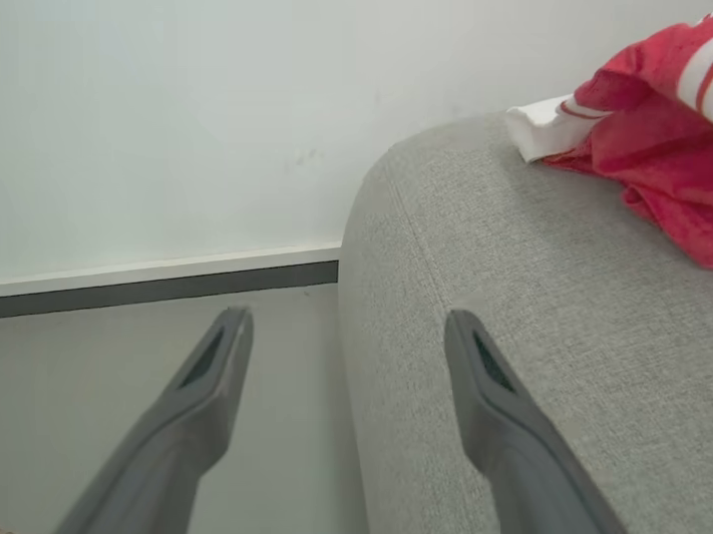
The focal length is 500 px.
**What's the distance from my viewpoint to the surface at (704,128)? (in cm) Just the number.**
19.4

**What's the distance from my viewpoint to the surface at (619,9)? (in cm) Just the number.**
56.0

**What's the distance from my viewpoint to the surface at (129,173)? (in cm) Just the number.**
60.7

